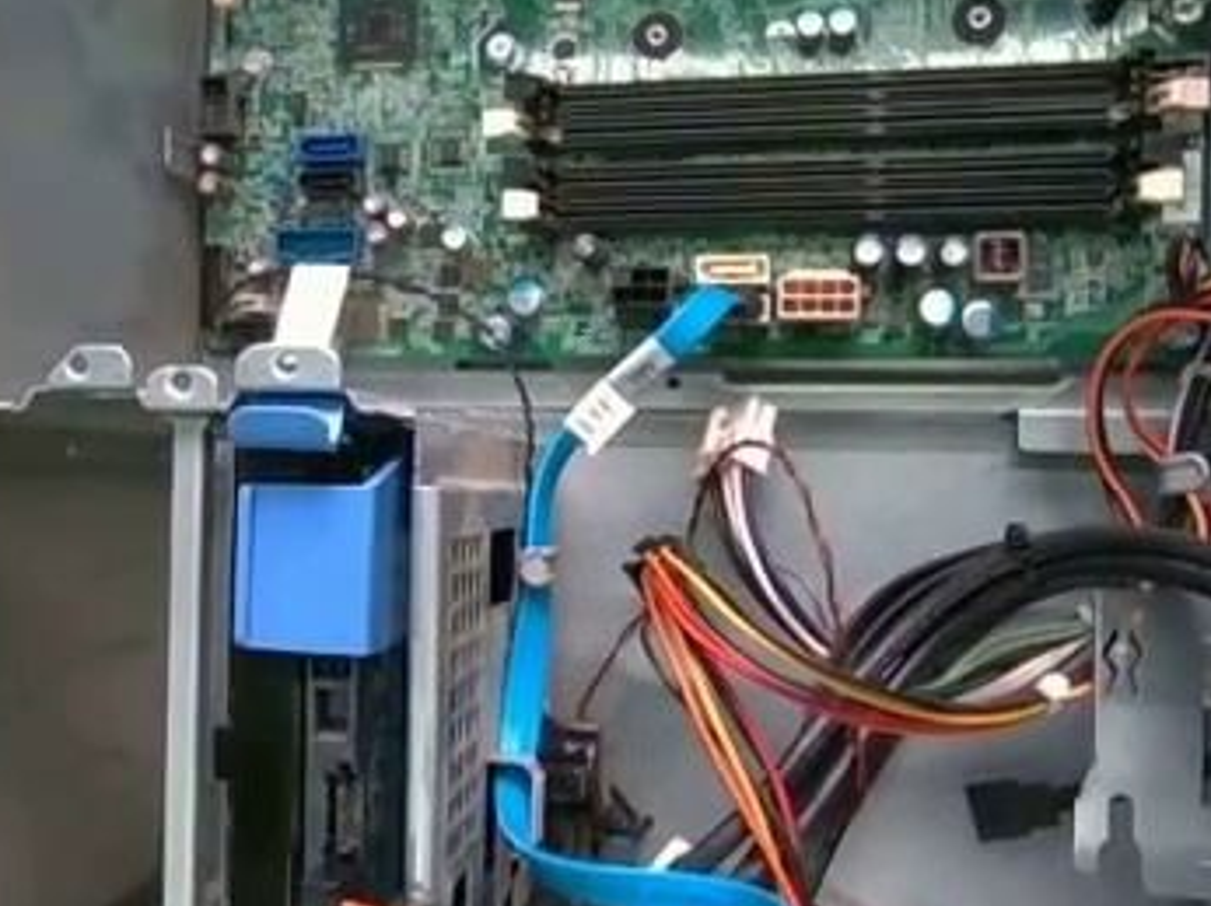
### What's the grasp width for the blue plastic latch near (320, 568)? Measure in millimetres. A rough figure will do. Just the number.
28

